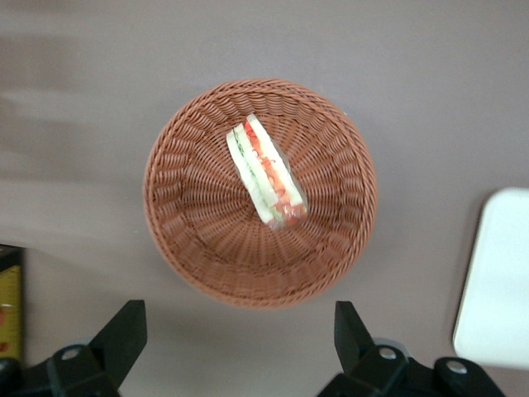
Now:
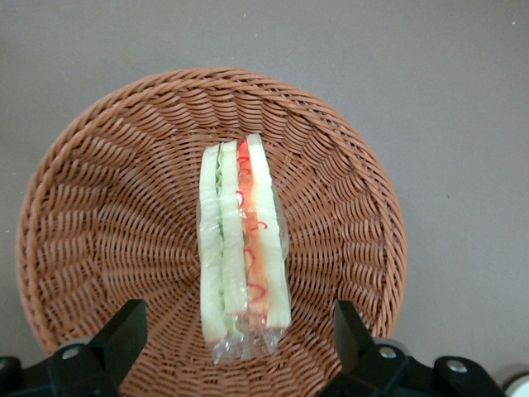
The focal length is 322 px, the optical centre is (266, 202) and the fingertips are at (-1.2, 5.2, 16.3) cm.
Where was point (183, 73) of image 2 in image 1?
[197, 98]
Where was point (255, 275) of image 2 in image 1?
[277, 185]
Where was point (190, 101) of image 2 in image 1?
[207, 112]
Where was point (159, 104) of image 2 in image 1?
[191, 121]
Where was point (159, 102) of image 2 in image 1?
[190, 120]
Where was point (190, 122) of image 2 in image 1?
[211, 124]
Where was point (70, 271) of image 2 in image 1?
[181, 237]
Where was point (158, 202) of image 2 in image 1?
[212, 178]
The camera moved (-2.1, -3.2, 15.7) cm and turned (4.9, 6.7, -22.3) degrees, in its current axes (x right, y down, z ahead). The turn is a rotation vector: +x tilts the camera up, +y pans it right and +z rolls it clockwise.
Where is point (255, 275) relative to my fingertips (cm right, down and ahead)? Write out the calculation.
In image 1: (277, 185)
Lens distortion: small
Corrected for the turn = (277, 185) rotated by (-4.9, -6.7, 22.3) degrees = (241, 210)
Parallax in y = 210 - 275 = -65 px
Pixels from centre = 210 - 202 = 8 px
Depth = (focal length * move down - pixels from centre * move ahead) / parallax = (322 * (-3.2) - 8 * 15.7) / (-65) = (-1030.4 - 125.6) / (-65) = -1156 / (-65) = 17.8 cm
Right of the camera = (x - centre x) * depth / focal length = (255 - 266) * 17.8 / 322 = -0.6 cm
Down from the camera = (y - centre y) * depth / focal length = (275 - 202) * 17.8 / 322 = 4.0 cm
Offset = (right, down, depth) - fingertips = (-0.6, 4.0, 17.8) - (-1.2, 5.2, 16.3) = (0.6, -1.2, 1.5) cm
Between the fingers? no
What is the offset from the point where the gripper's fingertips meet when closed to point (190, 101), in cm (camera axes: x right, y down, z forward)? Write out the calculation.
In image 1: (207, 112)
Lens distortion: small, but the parallax is too slight for a reliable depth
Depth ≈ 23.9 cm
Right of the camera = (x - centre x) * depth / focal length = (190 - 266) * 23.9 / 322 = -5.6 cm
Down from the camera = (y - centre y) * depth / focal length = (101 - 202) * 23.9 / 322 = -7.5 cm
Offset = (right, down, depth) - fingertips = (-5.6, -7.5, 23.9) - (-1.2, 5.2, 16.3) = (-4.4, -12.7, 7.6) cm
Between the fingers? no
